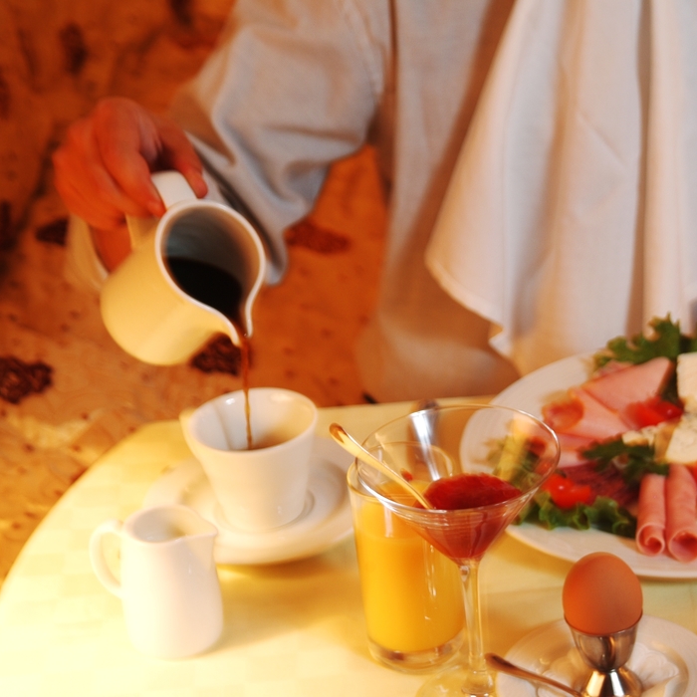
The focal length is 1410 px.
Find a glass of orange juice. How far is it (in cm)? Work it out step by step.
Location: (405, 589)
Endpoints: (352, 464), (434, 667)
Span in the image = √((434 − 352)² + (667 − 464)²) = 219 px
True span ≈ 12.7 cm
Distance = focal length × true span / span in the image = 1410 × 12.7 / 219 = 81.8 cm
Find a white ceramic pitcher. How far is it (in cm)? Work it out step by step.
Location: (155, 284)
Endpoints: (136, 357), (218, 203)
Span in the image = √((218 − 136)² + (357 − 203)²) = 174 px
True span ≈ 11.2 cm
Distance = focal length × true span / span in the image = 1410 × 11.2 / 174 = 90.8 cm
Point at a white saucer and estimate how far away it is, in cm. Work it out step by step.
Location: (279, 541)
Endpoints: (144, 505), (349, 511)
Span in the image = √((349 − 144)² + (511 − 505)²) = 205 px
True span ≈ 13.7 cm
Distance = focal length × true span / span in the image = 1410 × 13.7 / 205 = 94.2 cm
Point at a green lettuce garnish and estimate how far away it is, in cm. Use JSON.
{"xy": [659, 343], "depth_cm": 108.0}
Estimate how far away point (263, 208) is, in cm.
118.2
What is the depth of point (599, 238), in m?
1.158
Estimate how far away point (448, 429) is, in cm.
83.6
